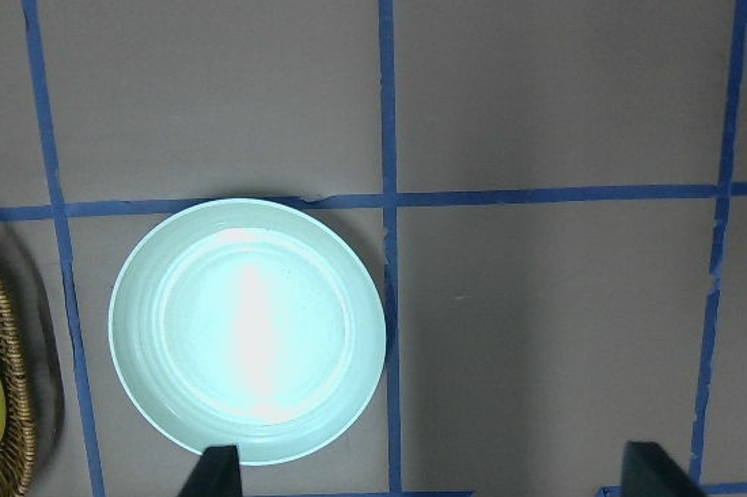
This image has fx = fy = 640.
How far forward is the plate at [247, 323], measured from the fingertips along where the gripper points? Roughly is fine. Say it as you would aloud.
twelve inches

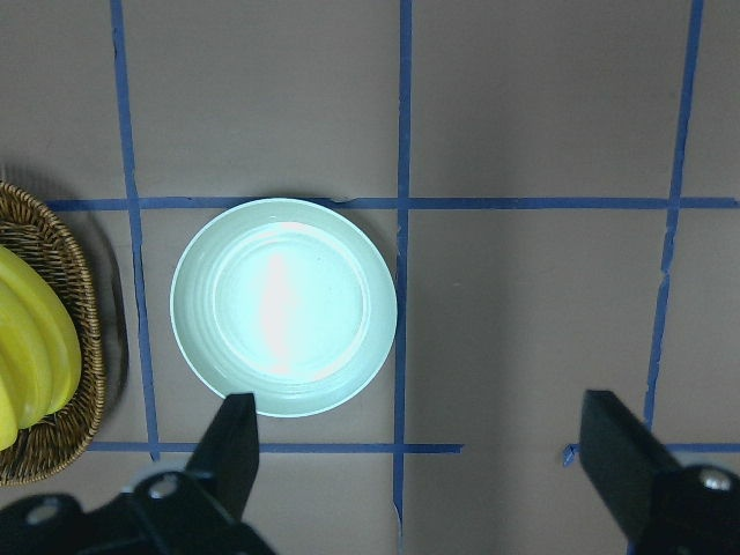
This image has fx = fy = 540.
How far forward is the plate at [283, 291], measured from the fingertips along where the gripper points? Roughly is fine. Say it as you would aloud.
thirteen inches

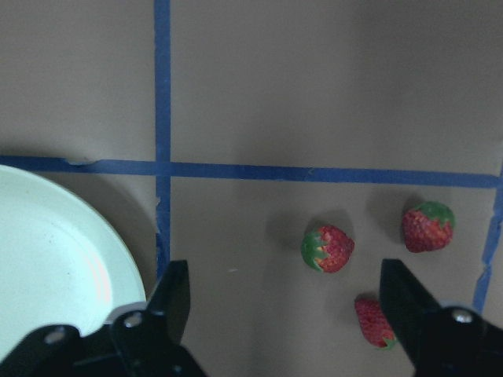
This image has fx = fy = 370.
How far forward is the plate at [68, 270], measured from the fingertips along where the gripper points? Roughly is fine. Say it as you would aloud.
three inches

